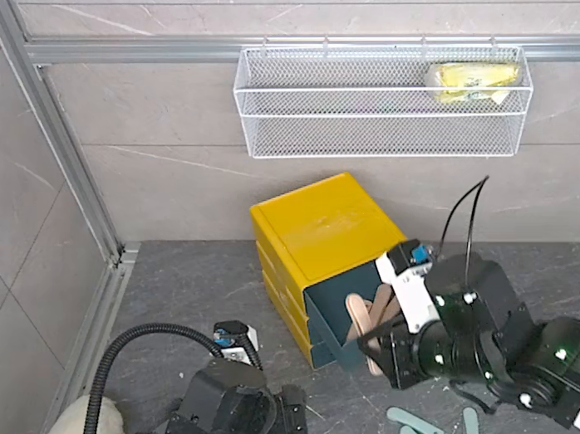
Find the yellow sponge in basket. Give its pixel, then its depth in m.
(456, 82), 0.865 m
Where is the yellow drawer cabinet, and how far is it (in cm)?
(306, 234), 94.7 cm
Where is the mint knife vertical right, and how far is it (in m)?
(470, 416), 0.977 m
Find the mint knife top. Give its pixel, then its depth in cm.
(432, 431), 96.3 cm
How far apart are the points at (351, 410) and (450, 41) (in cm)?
60.3
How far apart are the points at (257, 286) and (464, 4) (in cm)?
60.4
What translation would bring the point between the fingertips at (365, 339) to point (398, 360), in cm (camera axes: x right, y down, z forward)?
3.5, 1.4, -10.2
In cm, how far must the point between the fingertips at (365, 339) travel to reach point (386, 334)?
11.0
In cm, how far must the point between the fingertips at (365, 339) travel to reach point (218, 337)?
17.7
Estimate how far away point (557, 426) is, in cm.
51.8
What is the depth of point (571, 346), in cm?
50.1
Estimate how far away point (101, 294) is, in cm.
122.3
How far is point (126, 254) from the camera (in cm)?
125.2
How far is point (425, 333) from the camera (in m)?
0.613
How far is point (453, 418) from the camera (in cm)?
98.3
